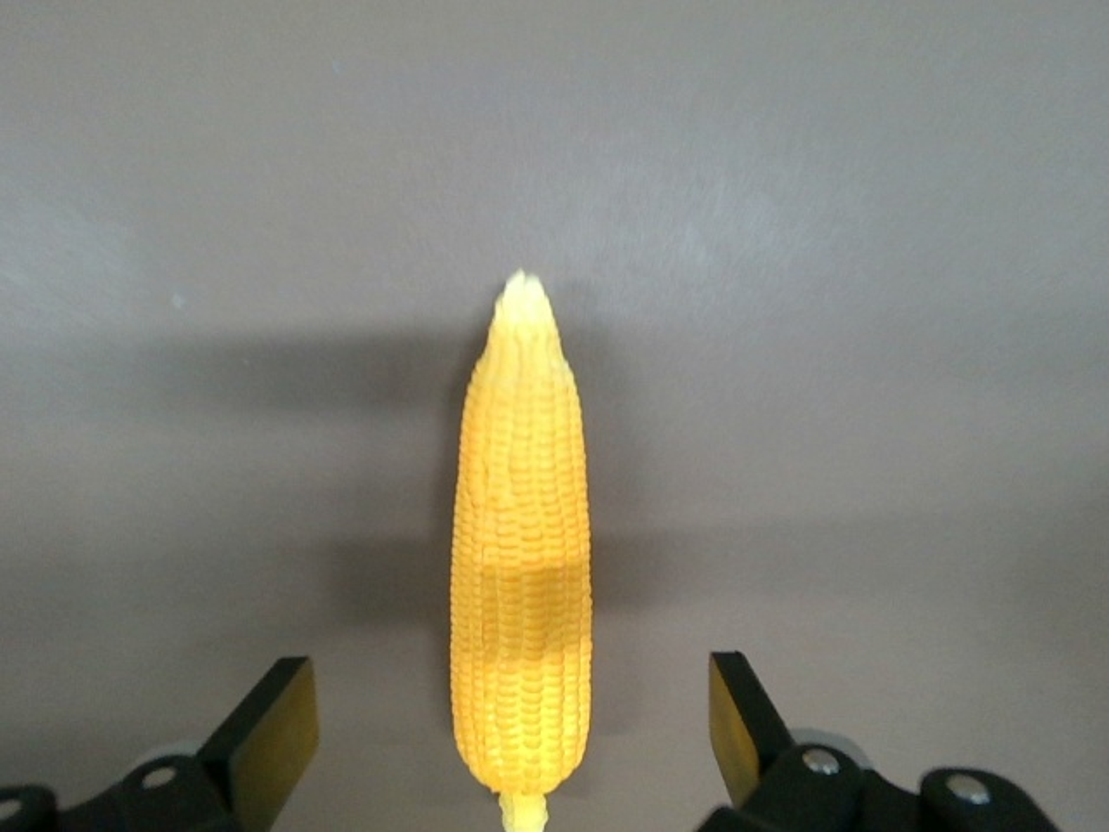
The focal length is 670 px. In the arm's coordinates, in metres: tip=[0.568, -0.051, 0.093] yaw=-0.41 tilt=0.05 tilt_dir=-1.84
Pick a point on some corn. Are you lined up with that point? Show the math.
Corn: pixel (522, 602)
Where the gripper would land: (522, 582)
Error right in the image: about 0.000 m
Error up in the image: about -0.007 m
Image right, in the arm's axes = (cos(yaw), sin(yaw)) = (cos(-0.41), sin(-0.41)) = (0.917, -0.399)
Image up, in the arm's axes = (-sin(yaw), cos(yaw)) = (0.399, 0.917)
Move = error right * image right + error up * image up = 0.000 * (0.917, -0.399) + (-0.007) * (0.399, 0.917) = (-0.003, -0.006) m
Target = tip + move = (0.568, -0.051) + (-0.003, -0.006) = (0.565, -0.057) m
Distance to move = sqrt((-0.003)^2 + (-0.006)^2) = 0.007 m
Lined up (within 0.02 m)? 0.007 < 0.02, so yes
